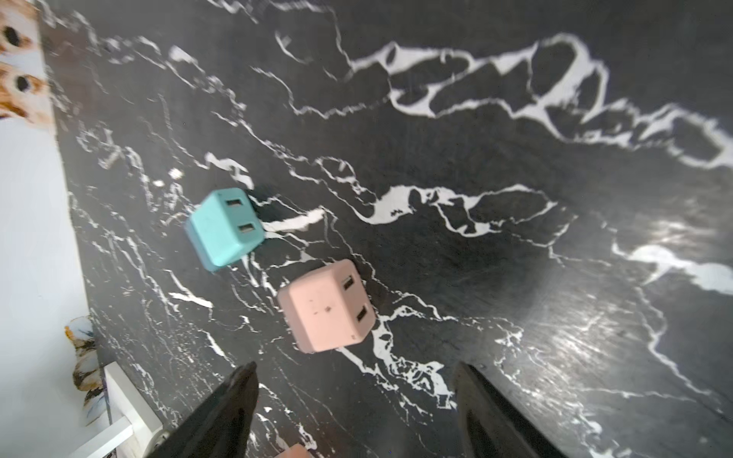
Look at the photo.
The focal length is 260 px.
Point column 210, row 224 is 2.6 cm above the table.
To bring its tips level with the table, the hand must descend 5.9 cm.
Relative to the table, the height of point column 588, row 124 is 0.0 cm.
